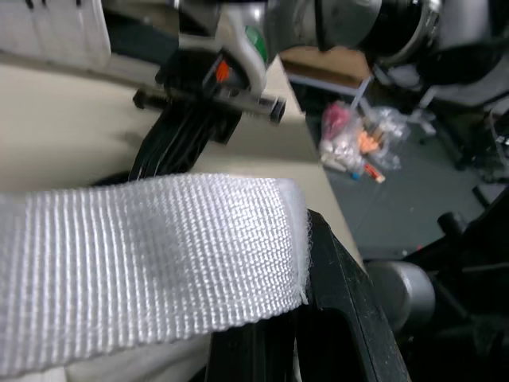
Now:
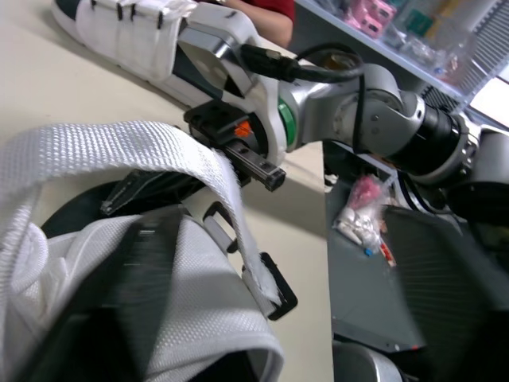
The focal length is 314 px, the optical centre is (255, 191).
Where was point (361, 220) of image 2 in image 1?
[340, 148]
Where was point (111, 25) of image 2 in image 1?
[23, 18]
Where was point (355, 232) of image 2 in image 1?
[338, 161]
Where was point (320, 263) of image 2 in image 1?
[329, 196]
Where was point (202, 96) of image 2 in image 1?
[151, 67]
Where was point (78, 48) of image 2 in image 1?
out of view
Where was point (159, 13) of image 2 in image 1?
out of view
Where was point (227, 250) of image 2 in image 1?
hidden
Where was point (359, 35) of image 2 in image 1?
out of view
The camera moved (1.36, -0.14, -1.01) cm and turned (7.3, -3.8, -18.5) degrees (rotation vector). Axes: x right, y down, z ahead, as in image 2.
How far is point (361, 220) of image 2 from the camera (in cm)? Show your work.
Match in image 1: (340, 148)
Lens distortion: small
Corrected for the turn = (340, 148) rotated by (-7.3, 3.8, 18.5) degrees = (365, 220)
Parallax in x = 365 − 361 = 4 px, too small to triangulate
Estimated depth ≈ 147.9 cm
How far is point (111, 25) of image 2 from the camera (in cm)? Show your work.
Match in image 1: (23, 18)
Lens distortion: small
Corrected for the turn = (23, 18) rotated by (-7.3, 3.8, 18.5) degrees = (120, 18)
Parallax in x = 120 − 111 = 9 px, too small to triangulate
Estimated depth ≈ 30.0 cm
